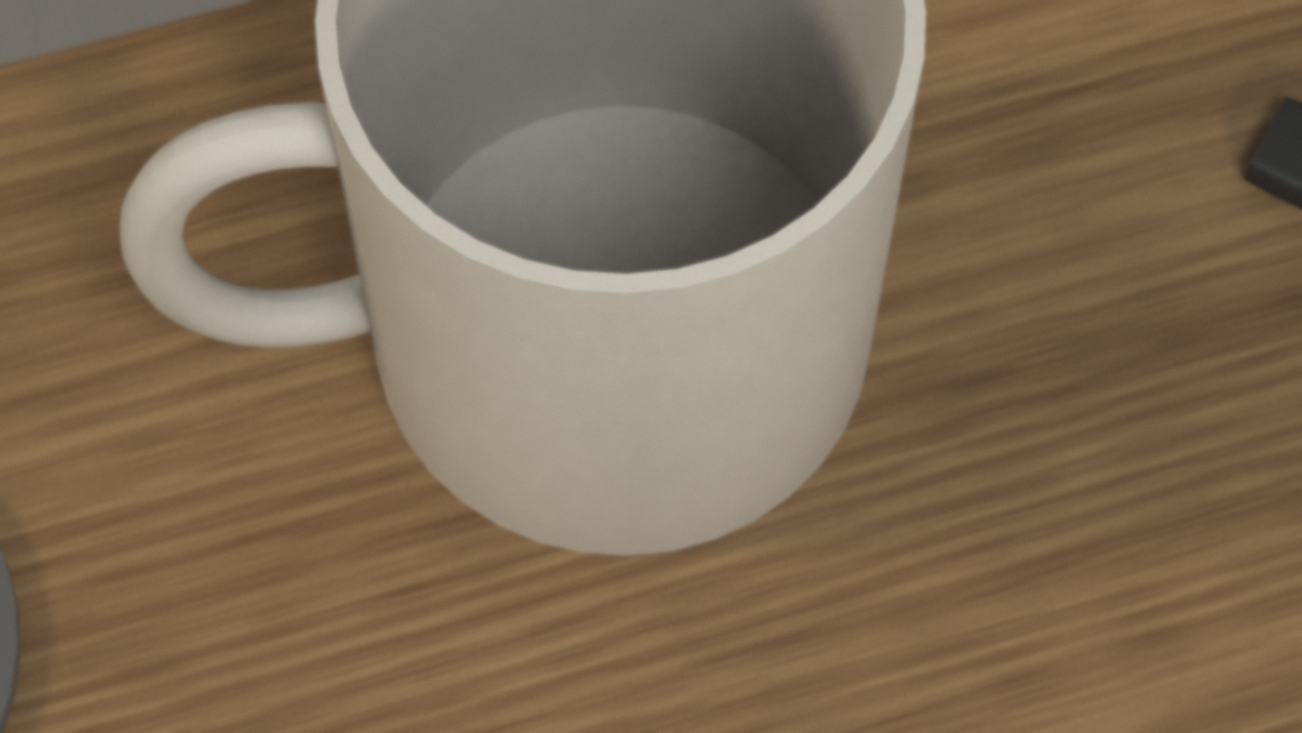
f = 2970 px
> depth of the mug seen at 583,186
54.9 centimeters.
> Depth of the surface at 699,345 from the viewer?
44.5 centimeters.
> how about the surface at 82,138, is it farther than 30 centimeters from the camera
Reply YES or NO.
YES.
> Give me the depth of the surface at 481,229.
54.5 centimeters.
